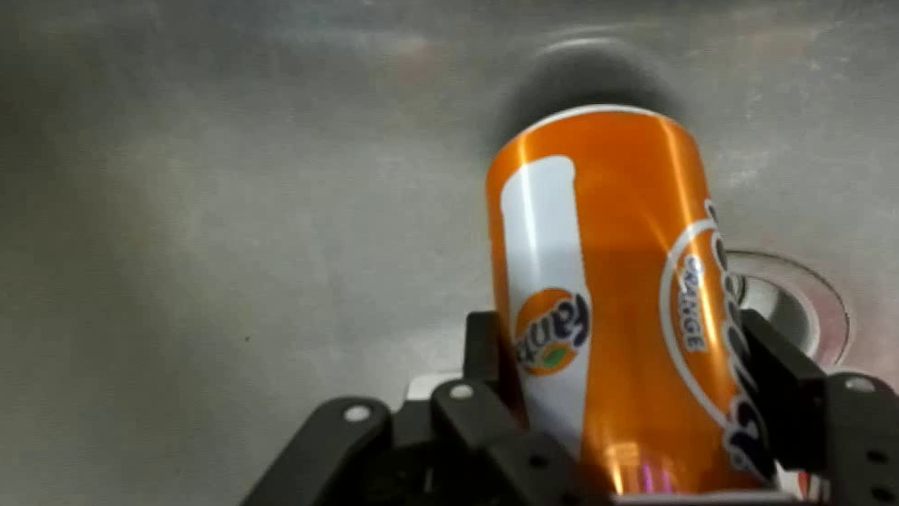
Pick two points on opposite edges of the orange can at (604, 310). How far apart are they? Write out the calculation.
Real size ≈ 5.2 cm
Opposite edges: (503, 331), (732, 285)
Size in the image = √((732 - 503)² + (331 - 285)²) = 234 px
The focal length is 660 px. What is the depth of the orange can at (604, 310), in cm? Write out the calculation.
Depth = focal length × real size / size in the image = 660 × 5.2 / 234 = 14.7 cm
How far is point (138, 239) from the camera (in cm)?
17.6
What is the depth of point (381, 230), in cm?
20.1
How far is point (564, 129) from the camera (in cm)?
15.3
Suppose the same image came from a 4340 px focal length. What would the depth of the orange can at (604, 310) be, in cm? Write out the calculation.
Depth = focal length × real size / size in the image = 4340 × 5.2 / 234 = 96.4 cm
